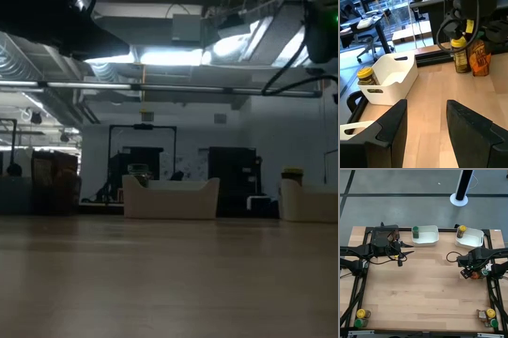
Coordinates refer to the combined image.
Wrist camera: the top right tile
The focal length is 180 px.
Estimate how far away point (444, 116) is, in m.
0.441
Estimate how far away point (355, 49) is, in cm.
355.7
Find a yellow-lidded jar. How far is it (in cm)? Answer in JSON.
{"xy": [365, 78], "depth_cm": 52.2}
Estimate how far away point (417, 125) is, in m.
0.445
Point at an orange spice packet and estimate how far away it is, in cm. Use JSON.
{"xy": [481, 57], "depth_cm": 49.8}
